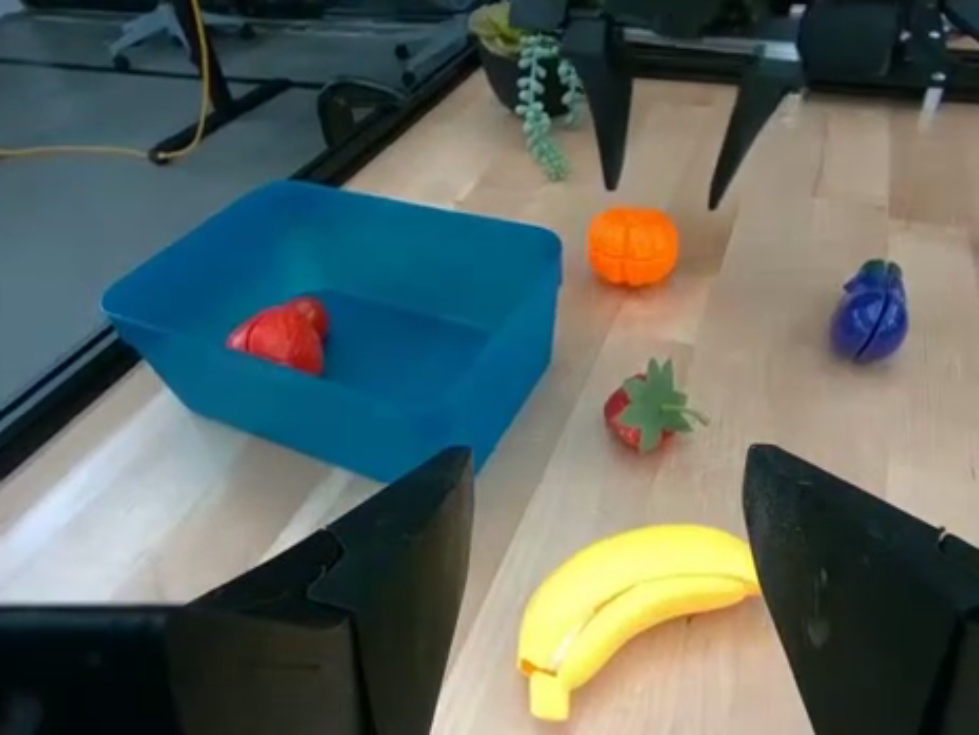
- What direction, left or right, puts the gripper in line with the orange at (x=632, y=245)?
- I'm going with right.
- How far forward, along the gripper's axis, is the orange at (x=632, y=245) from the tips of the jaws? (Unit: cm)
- Estimated 27.6 cm.
